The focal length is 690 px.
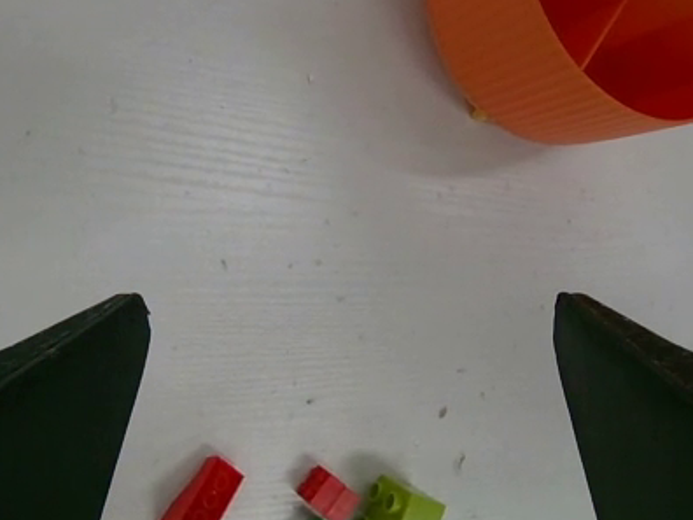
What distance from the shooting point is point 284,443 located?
0.309m

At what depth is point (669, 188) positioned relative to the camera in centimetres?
40.7

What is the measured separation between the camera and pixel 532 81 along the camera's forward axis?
0.282m

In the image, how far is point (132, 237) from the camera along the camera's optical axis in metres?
0.285

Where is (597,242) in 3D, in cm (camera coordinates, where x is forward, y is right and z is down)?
(38.3, 14.3, -1.0)

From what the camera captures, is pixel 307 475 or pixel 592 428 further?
pixel 307 475

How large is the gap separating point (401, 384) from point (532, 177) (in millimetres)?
132

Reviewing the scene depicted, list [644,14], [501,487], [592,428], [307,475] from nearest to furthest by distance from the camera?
[592,428] < [644,14] < [307,475] < [501,487]

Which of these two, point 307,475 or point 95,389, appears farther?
point 307,475

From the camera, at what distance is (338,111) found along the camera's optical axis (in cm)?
32.2

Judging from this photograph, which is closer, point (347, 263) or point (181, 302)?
point (181, 302)

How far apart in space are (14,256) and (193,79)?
102 millimetres

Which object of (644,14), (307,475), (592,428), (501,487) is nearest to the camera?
(592,428)

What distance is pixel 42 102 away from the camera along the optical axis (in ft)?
0.893

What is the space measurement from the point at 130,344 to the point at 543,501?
289 mm

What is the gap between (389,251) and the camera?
331 mm

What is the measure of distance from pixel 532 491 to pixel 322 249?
173mm

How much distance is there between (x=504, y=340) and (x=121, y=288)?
0.192m

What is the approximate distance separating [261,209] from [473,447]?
0.161 m

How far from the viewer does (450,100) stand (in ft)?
1.136

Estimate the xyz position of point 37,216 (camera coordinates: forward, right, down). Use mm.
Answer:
(271, -121, -17)

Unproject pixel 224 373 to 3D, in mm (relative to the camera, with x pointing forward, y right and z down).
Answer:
(299, -52, 49)

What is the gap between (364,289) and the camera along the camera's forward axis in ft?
1.069
